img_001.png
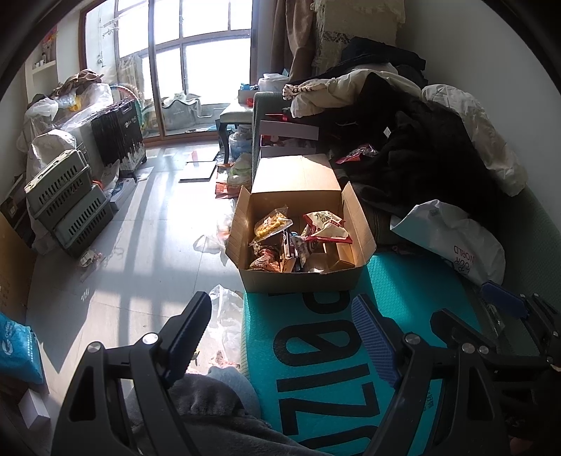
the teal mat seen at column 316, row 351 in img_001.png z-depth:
350 mm
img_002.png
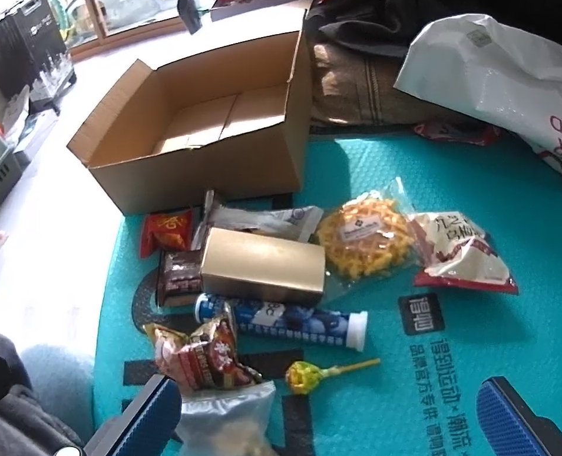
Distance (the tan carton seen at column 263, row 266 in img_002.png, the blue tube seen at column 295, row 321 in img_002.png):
51 mm
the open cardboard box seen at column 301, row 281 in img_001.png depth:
388 mm
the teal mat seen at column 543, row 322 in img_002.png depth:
263 mm
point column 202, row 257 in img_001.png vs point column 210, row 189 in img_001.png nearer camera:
point column 202, row 257 in img_001.png
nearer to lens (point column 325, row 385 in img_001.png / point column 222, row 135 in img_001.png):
point column 325, row 385 in img_001.png
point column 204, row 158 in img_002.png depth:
335 mm
